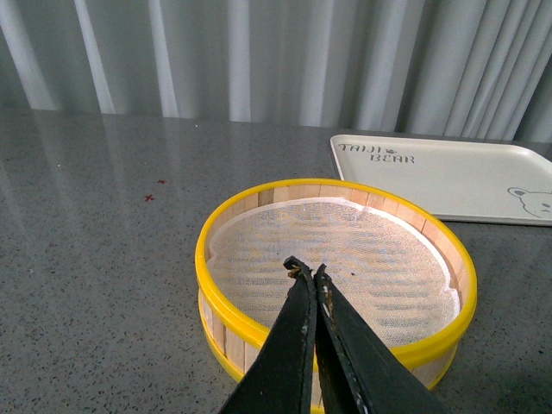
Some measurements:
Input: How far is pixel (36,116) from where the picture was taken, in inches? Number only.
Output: 27.9
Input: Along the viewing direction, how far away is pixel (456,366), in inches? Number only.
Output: 10.4
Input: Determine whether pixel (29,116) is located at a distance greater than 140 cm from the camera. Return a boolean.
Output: false
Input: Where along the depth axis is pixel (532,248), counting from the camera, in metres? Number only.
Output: 0.404
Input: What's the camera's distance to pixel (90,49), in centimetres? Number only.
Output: 65.9
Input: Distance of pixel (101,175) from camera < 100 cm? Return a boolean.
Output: true
